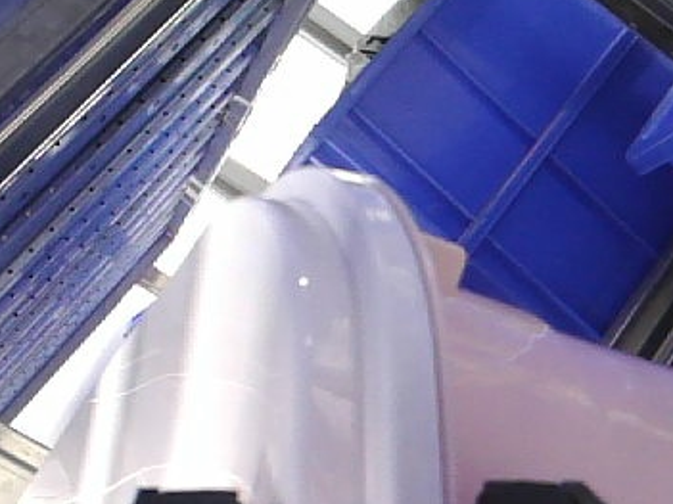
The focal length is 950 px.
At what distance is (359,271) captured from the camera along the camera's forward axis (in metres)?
0.12

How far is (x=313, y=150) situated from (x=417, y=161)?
9.0cm

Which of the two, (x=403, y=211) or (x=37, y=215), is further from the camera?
(x=37, y=215)

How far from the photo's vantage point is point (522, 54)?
0.85 m

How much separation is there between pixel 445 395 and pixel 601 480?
0.145 feet

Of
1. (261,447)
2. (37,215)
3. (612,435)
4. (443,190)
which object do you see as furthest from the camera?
(37,215)

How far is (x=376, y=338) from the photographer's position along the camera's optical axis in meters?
0.11

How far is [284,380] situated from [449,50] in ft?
2.49

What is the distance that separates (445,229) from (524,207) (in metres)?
0.07

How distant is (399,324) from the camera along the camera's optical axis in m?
0.11

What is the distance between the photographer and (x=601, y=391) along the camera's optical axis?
0.15 m

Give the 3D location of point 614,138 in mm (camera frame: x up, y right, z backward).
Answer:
(102, 251, -859)

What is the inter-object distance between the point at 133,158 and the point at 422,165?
600 millimetres

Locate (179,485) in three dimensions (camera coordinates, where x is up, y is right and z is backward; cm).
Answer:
(-3.2, -2.1, -12.8)

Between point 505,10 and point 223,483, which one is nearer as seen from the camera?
point 223,483

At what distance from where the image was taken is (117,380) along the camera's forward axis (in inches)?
6.36

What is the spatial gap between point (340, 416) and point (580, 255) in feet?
2.50

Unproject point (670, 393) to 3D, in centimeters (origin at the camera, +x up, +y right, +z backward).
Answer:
(-2.4, 5.6, -15.7)

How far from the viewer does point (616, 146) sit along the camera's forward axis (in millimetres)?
859

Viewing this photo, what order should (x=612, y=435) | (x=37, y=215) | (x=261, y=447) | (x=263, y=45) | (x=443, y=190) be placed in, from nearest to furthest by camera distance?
(x=261, y=447), (x=612, y=435), (x=443, y=190), (x=37, y=215), (x=263, y=45)

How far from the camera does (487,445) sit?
12.7cm

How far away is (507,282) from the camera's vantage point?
82.7 centimetres
